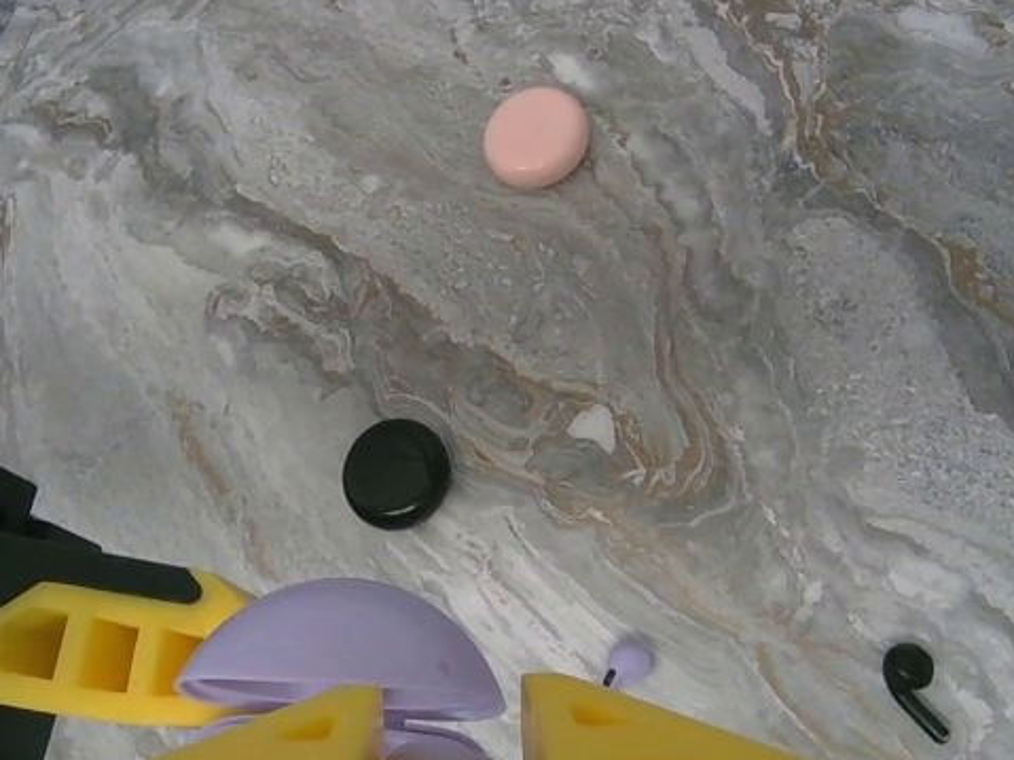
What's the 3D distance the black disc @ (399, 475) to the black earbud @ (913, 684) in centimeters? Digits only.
20.6
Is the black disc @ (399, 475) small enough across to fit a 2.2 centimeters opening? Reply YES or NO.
NO
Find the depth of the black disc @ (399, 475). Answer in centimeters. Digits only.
35.8
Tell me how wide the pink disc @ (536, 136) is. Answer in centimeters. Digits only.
5.0
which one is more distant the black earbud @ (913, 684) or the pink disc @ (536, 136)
pink disc
